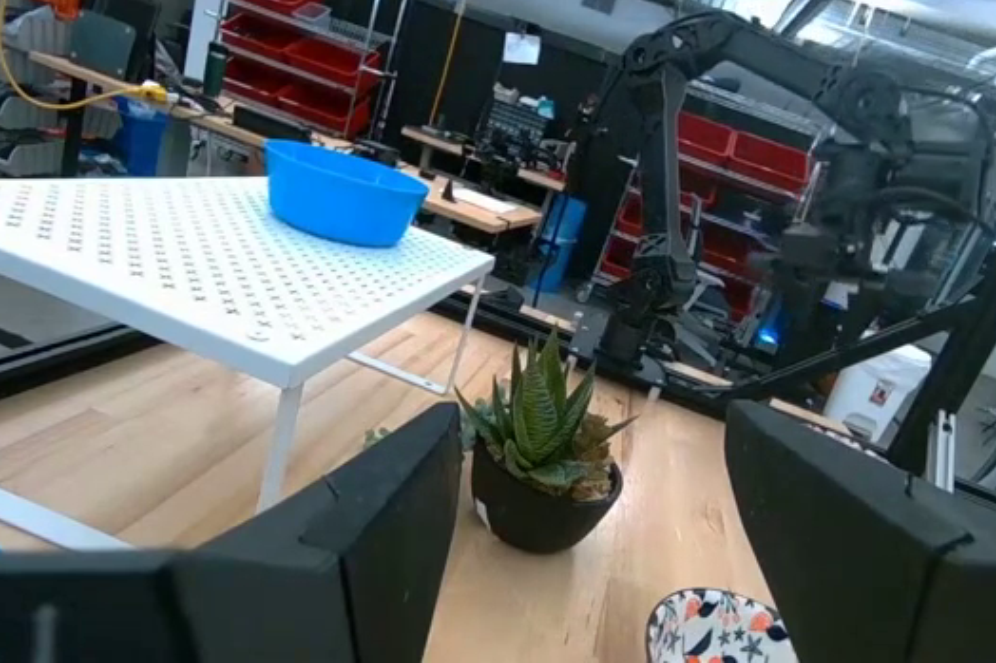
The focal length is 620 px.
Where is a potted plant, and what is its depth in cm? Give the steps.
Position in the image: (544, 470)
Edges: (492, 383), (595, 524)
Apparent span = √((595 − 492)² + (524 − 383)²) = 175 px
True span ≈ 10.9 cm
Distance = focal length × true span ÷ apparent span = 620 × 10.9 ÷ 175 = 38.6 cm
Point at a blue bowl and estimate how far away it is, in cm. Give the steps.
Position in the image: (341, 196)
Edges: (269, 178), (412, 216)
Apparent span = √((412 − 269)² + (216 − 178)²) = 148 px
True span ≈ 9.9 cm
Distance = focal length × true span ÷ apparent span = 620 × 9.9 ÷ 148 = 41.5 cm
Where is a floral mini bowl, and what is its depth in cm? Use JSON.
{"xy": [713, 625], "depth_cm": 32.5}
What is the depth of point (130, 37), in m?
2.221
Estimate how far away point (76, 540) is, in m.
0.296
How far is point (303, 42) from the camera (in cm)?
303.9
